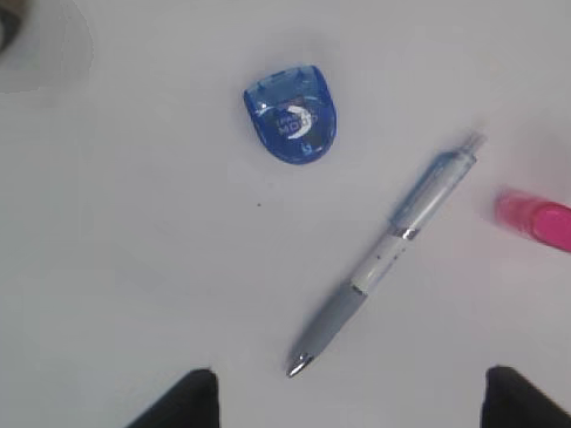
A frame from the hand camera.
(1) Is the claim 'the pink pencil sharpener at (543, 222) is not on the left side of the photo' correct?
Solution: yes
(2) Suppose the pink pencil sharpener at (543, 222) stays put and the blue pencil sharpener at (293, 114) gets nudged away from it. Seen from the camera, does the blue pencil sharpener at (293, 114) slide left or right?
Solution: left
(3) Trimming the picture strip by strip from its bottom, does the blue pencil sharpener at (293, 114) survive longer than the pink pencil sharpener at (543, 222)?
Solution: yes
